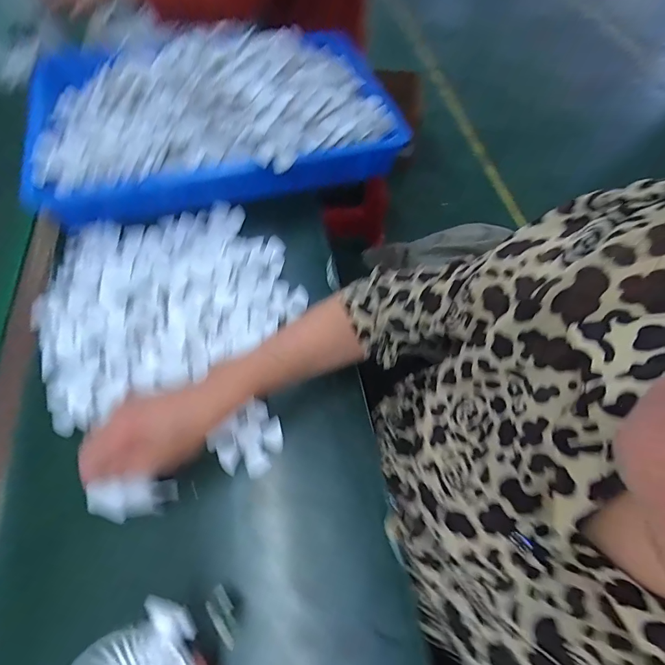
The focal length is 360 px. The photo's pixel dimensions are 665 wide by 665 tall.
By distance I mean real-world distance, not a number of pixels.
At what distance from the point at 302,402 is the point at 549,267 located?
29.2 centimetres

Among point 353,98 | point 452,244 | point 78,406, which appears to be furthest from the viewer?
point 452,244

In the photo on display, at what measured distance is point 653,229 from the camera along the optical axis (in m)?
0.20

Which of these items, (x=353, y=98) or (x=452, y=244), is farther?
(x=452, y=244)

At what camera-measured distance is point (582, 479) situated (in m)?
0.20

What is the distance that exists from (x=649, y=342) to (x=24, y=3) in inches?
45.02

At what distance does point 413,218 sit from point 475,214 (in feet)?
0.93

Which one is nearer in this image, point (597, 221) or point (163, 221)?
point (597, 221)

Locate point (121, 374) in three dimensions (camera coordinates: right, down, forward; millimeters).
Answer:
(-245, 49, 421)

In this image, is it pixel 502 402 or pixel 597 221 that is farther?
pixel 502 402

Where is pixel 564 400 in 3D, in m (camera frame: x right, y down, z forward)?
(0.146, 0.043, 0.228)

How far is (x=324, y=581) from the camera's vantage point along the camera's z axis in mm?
361

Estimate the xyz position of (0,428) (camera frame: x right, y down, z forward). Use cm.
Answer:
(-37.1, 10.8, 40.5)

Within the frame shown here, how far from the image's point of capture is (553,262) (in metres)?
0.23

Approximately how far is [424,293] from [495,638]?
0.866ft

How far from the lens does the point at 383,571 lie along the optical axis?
1.193ft

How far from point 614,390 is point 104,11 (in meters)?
1.19

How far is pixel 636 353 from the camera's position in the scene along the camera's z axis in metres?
0.19

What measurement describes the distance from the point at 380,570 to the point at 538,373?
0.857 feet

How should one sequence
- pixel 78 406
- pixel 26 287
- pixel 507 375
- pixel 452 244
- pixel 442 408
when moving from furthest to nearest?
pixel 452 244
pixel 26 287
pixel 78 406
pixel 442 408
pixel 507 375

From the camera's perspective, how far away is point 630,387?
0.17 meters

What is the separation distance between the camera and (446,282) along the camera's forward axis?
327mm

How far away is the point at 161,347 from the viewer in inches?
17.18
